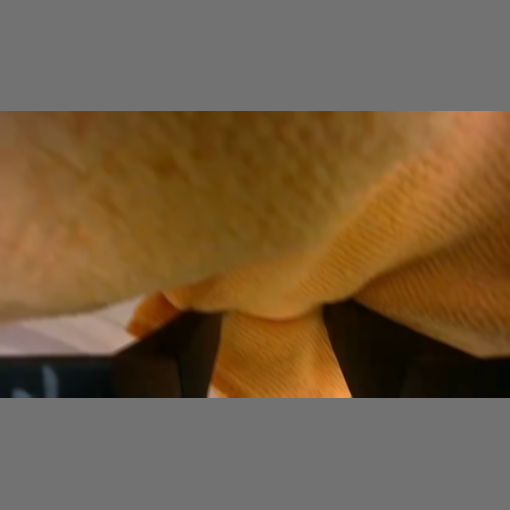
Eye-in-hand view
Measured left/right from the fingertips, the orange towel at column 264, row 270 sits 0.7 centimetres left.
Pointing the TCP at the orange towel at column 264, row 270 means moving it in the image up.
